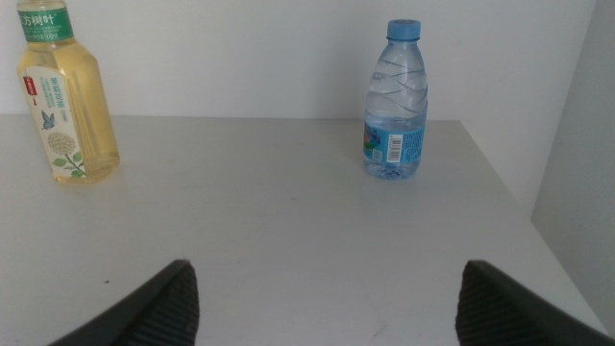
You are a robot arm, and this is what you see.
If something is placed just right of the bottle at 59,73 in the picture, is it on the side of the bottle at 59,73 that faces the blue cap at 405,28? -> yes
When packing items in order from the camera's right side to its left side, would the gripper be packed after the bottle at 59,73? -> no
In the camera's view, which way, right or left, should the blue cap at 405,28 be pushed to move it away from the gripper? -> right
